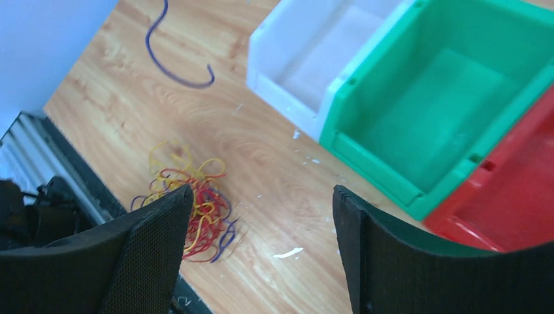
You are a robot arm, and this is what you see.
[request] If you cut the picture in two and binned the half without the green plastic bin seen at (455,74), which half, left or right, did you bin?
[reply] left
[request] If the red plastic bin seen at (493,216) is the target, which direction of camera turn would worsen the aim, right or left?
[reply] left
